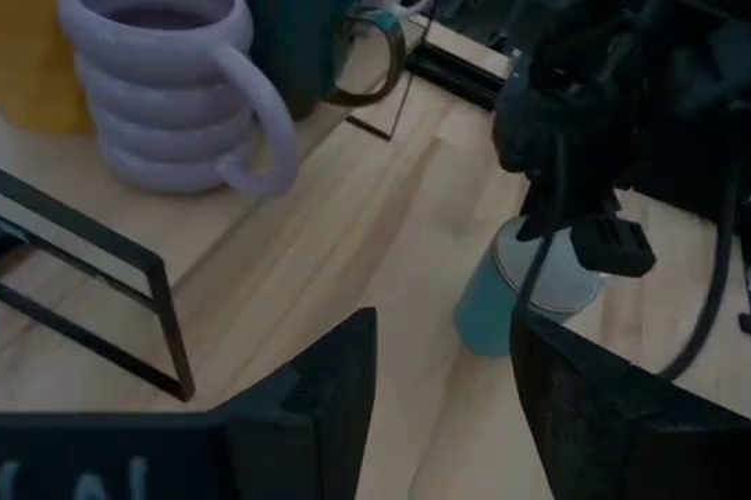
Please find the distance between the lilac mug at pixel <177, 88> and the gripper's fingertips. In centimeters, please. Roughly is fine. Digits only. 19
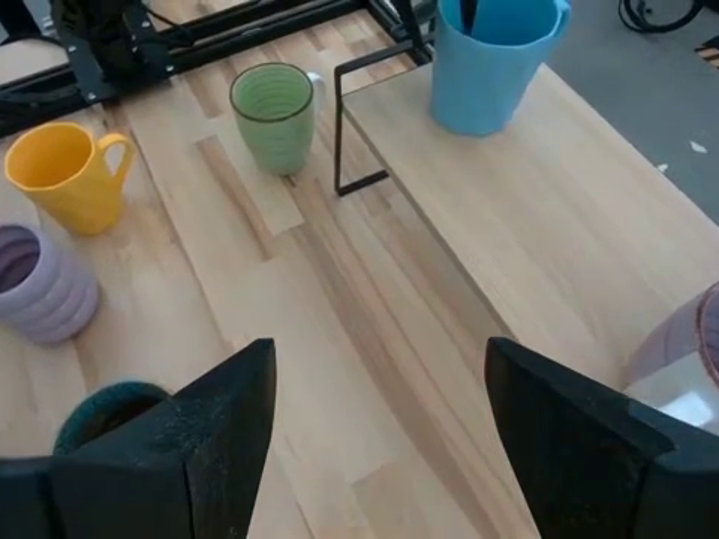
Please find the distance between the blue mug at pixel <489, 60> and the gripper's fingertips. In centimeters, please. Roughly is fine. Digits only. 31
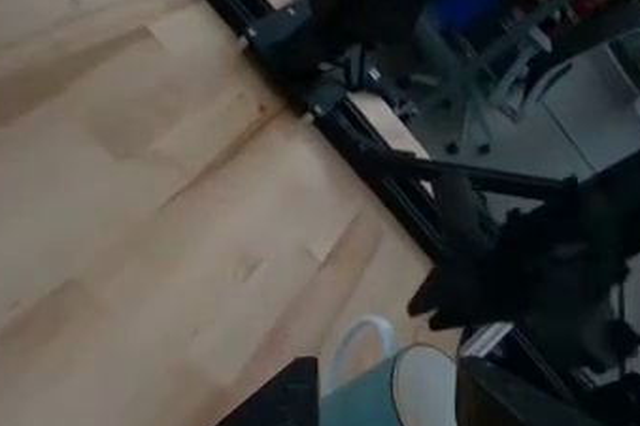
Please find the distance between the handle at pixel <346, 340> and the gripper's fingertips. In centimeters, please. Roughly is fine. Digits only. 44
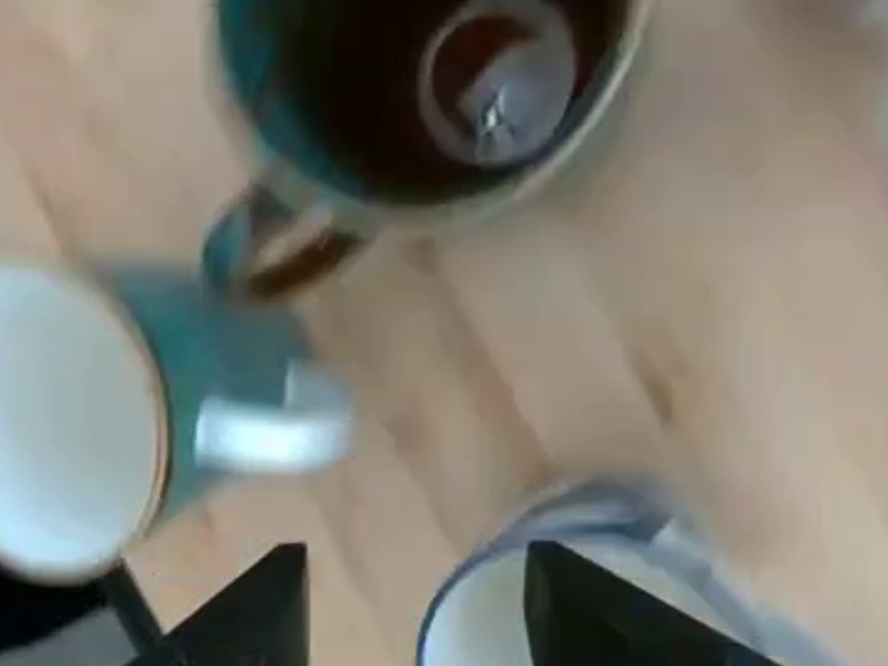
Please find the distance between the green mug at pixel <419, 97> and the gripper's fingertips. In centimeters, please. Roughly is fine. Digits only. 21
